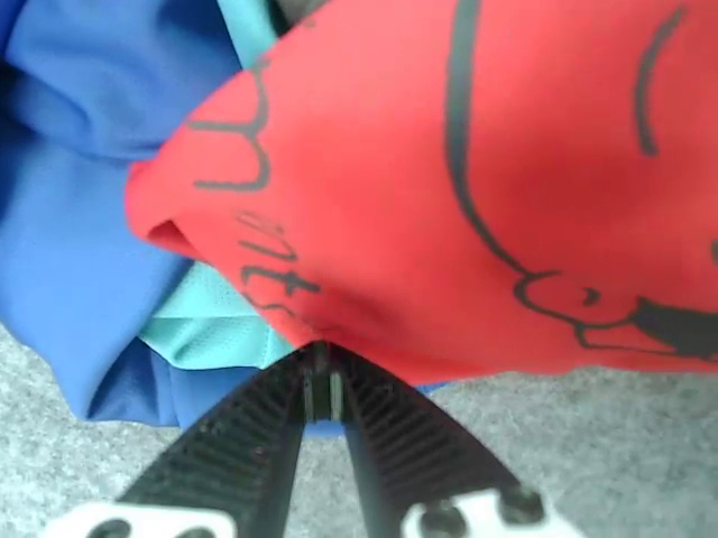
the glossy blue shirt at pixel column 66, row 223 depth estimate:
5.0 inches.
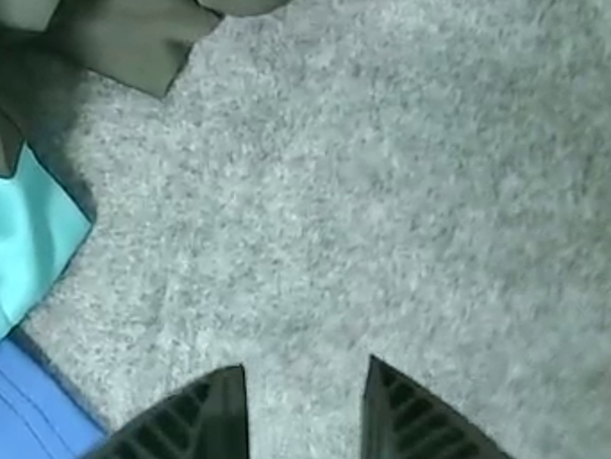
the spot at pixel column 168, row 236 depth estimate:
9.5 inches.
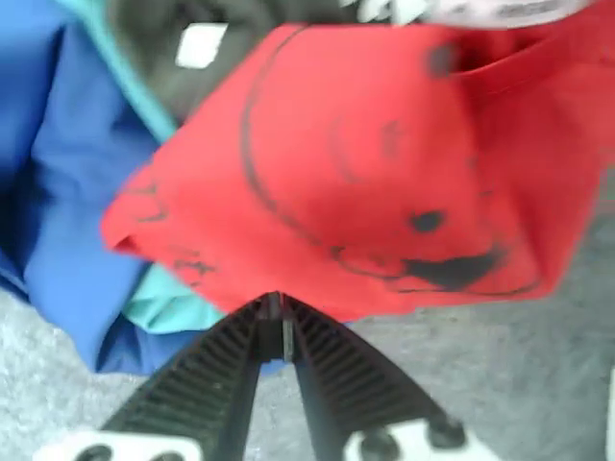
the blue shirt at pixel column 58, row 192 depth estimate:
6.9 inches.
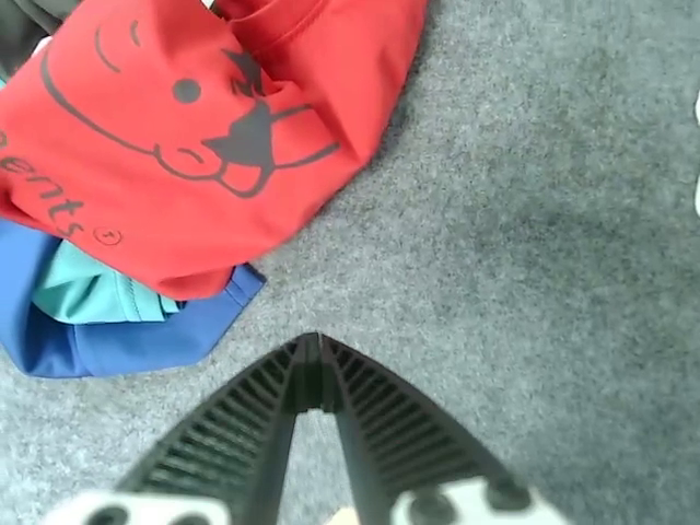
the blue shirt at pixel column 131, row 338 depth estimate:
10.2 inches.
